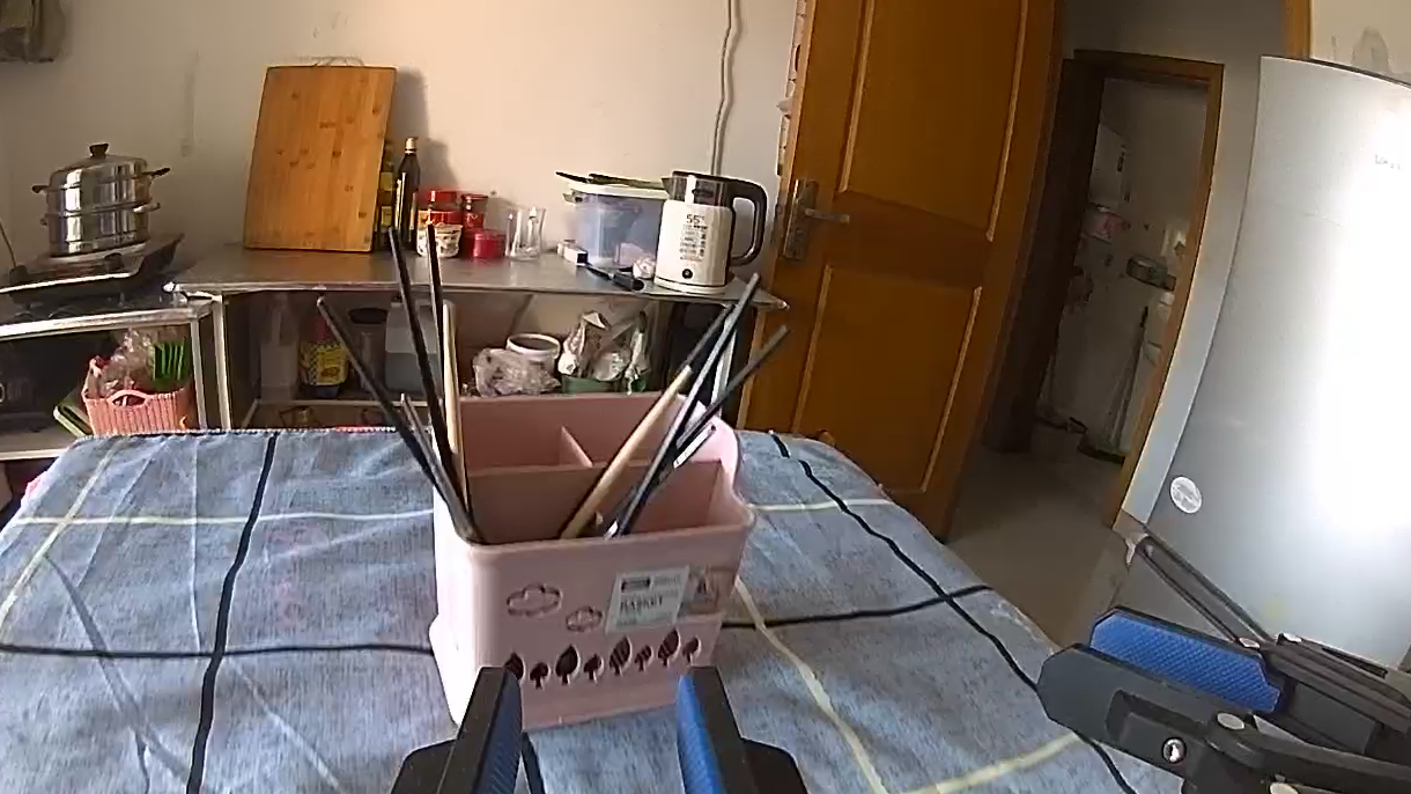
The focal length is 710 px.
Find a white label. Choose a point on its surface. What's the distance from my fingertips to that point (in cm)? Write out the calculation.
Where the fingertips would meet: at (603, 689), depth ≈ 13.1 cm
White label: at (648, 600), depth ≈ 34.3 cm
Forward = object depth − fingertip depth = 34.3 − 13.1 = 21.2 cm
Right of the fingertips ≈ 2.1 cm
Down from the fingertips ≈ 1.2 cm
Straight-line distance = √(forward² + right² + down²) = √(21.2² + 2.1² + 1.2²) = 21.3 cm
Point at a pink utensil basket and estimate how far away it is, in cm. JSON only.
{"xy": [597, 625], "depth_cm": 34.0}
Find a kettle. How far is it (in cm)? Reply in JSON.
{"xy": [700, 255], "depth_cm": 132.8}
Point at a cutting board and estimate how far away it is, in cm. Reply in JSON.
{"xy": [314, 176], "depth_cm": 138.9}
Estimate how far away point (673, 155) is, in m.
1.650
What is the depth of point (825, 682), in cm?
39.6
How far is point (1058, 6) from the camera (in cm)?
129.3
